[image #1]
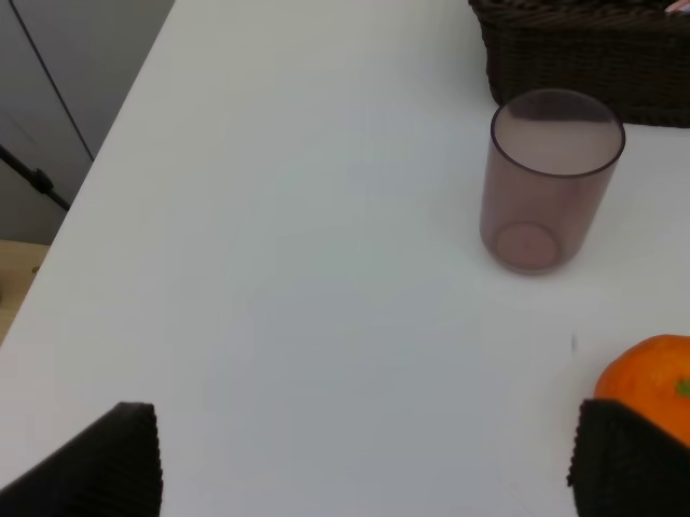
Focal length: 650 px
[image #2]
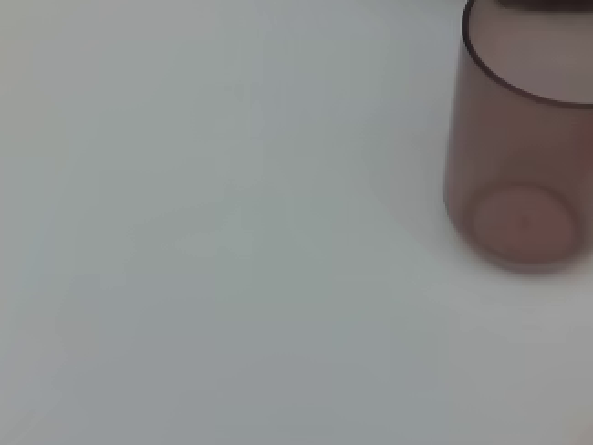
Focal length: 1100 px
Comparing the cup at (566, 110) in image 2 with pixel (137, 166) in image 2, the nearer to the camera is the cup at (566, 110) in image 2.
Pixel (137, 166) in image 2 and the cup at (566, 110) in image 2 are 7 in apart.
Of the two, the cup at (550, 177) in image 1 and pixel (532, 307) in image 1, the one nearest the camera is the cup at (550, 177) in image 1.
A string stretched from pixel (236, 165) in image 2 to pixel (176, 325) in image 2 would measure 3 in.
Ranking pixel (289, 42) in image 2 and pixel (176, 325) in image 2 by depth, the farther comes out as pixel (289, 42) in image 2.
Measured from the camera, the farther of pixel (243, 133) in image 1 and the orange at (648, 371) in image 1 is pixel (243, 133) in image 1.
